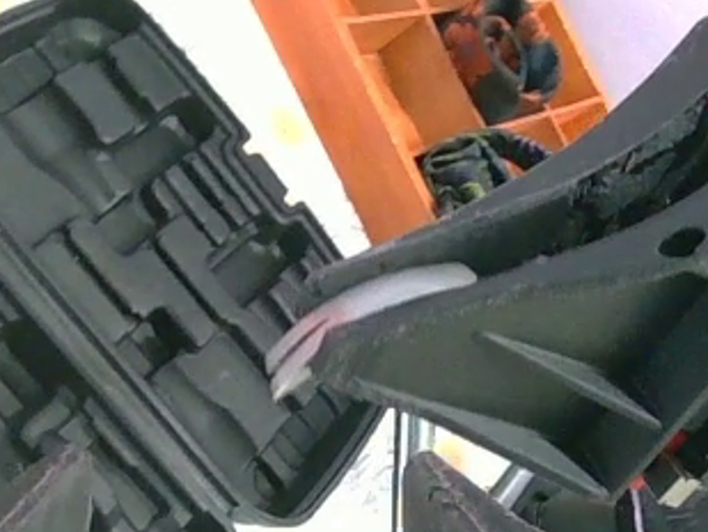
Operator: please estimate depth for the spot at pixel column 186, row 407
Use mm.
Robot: Depth: 384 mm.
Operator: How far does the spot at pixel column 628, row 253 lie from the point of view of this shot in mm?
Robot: It's 194 mm away.
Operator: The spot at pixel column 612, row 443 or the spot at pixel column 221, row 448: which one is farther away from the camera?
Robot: Probably the spot at pixel column 221, row 448.
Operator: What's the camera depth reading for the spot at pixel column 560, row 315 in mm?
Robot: 201 mm from the camera.
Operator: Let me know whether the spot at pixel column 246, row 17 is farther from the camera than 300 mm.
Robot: yep
